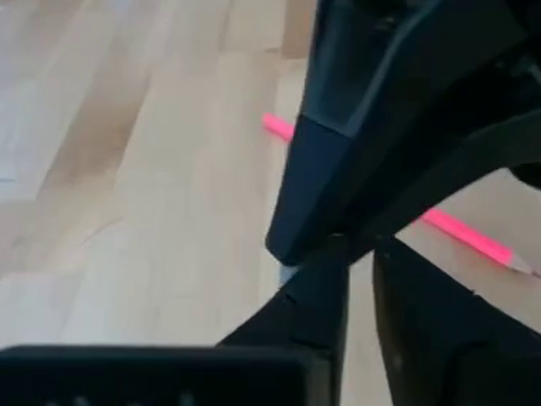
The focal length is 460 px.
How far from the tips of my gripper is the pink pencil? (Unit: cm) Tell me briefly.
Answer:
Distance from the fingertips to the pink pencil: 12.8 centimeters.
